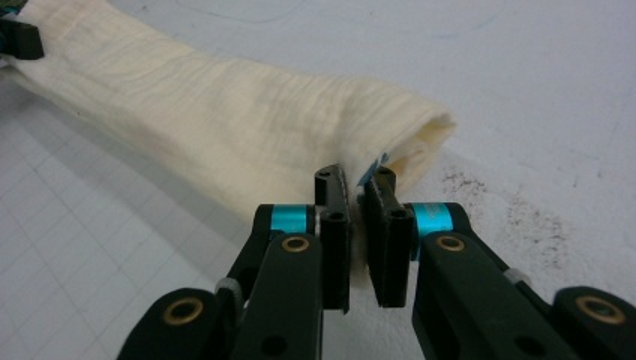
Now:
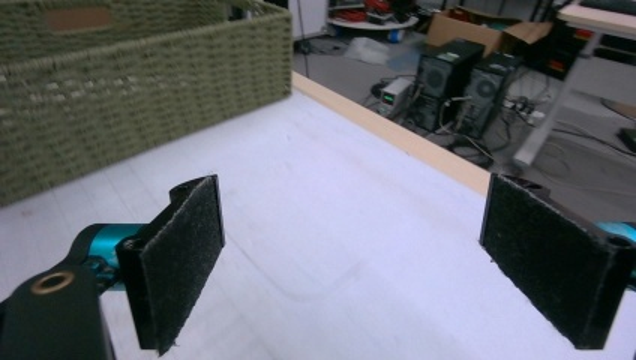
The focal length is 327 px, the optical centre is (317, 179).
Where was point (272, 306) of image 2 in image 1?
[247, 34]
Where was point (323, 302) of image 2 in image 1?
[295, 15]
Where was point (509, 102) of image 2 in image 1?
out of view
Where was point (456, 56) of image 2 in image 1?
out of view
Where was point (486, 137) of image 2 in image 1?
out of view
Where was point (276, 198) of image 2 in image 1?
out of view
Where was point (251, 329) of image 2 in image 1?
[231, 52]
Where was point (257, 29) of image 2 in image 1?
out of view
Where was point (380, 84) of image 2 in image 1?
out of view
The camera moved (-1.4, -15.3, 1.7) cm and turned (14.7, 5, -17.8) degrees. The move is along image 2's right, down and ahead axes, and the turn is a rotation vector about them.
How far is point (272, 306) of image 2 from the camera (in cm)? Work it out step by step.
In image 1: (247, 34)
Lens distortion: small
Without the rotation = (247, 34) rotated by (-14.7, -5, 17.8) degrees = (256, 106)
Shift in y = 106 − 306 = -200 px
Pixels from centre = 106 − 179 = -73 px
Depth = (focal length × move down − pixels from centre × move ahead) ÷ shift = (327 × (-15.3) − (-73) × 1.7) ÷ (-200) = (-5003.1 − (-124.1)) ÷ (-200) = -4879 ÷ (-200) = 24.4 cm
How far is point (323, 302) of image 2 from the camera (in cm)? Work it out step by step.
In image 1: (295, 15)
Lens distortion: small
Without the rotation = (295, 15) rotated by (-14.7, -5, 17.8) degrees = (304, 105)
Shift in y = 105 − 302 = -197 px
Pixels from centre = 105 − 179 = -74 px
Depth = (focal length × move down − pixels from centre × move ahead) ÷ shift = (327 × (-15.3) − (-74) × 1.7) ÷ (-197) = (-5003.1 − (-125.8)) ÷ (-197) = -4877.3 ÷ (-197) = 24.8 cm
